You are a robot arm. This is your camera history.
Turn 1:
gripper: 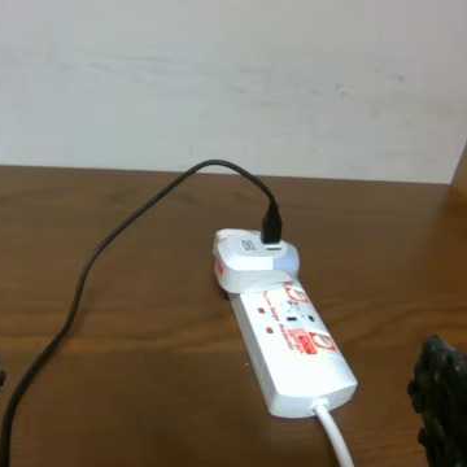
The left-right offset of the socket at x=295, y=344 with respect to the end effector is 71 millimeters to the right.
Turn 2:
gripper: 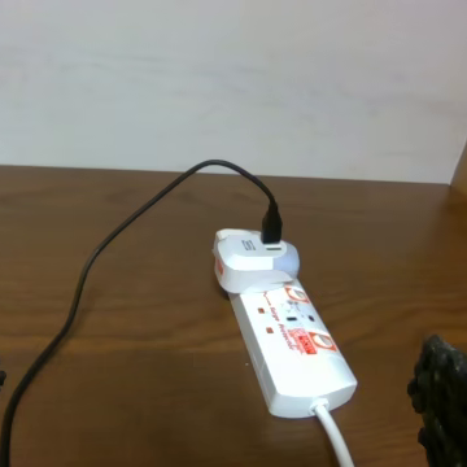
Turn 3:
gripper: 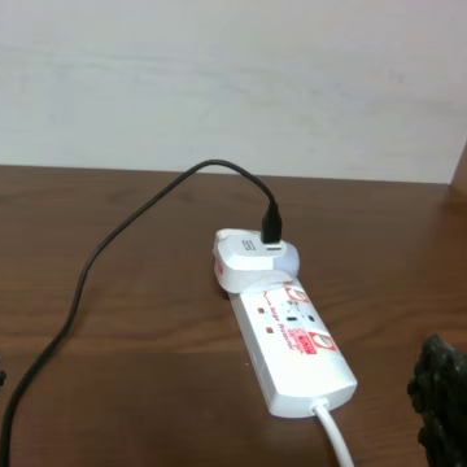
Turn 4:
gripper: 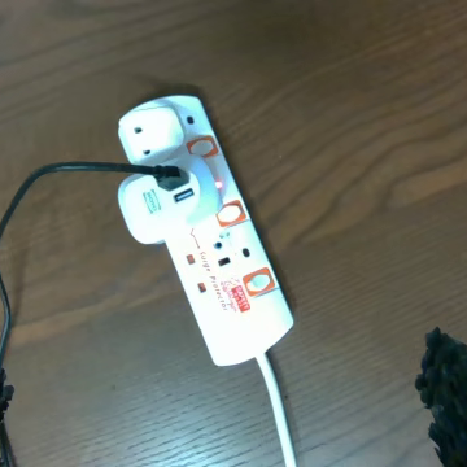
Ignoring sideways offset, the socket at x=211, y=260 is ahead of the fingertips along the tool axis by 201 millimeters.
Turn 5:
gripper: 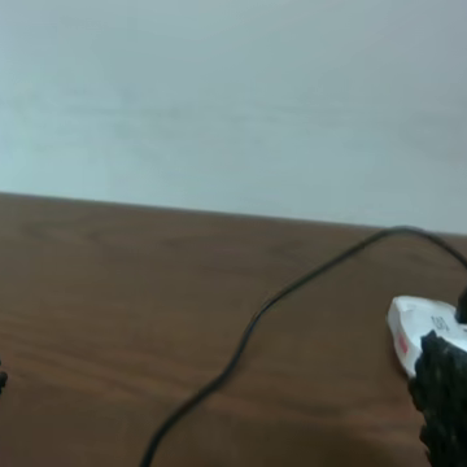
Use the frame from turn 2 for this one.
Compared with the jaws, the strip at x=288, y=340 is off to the right.
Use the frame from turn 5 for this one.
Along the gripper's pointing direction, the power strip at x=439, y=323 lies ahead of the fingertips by 189 millimeters.
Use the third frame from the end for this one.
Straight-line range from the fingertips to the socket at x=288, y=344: 223 millimeters.
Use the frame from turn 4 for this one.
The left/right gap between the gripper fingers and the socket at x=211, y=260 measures 11 millimeters to the right.
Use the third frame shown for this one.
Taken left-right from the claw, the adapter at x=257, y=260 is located 50 millimeters to the right.
